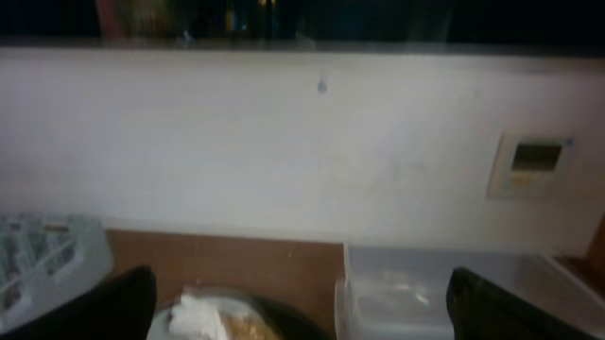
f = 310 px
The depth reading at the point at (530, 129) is 22.0 inches.
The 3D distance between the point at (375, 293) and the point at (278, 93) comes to 15.3 inches.
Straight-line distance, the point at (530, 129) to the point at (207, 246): 26.2 inches.
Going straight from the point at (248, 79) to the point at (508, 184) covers 21.4 inches.
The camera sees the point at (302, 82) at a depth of 22.1 inches.
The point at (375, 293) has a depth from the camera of 19.9 inches.
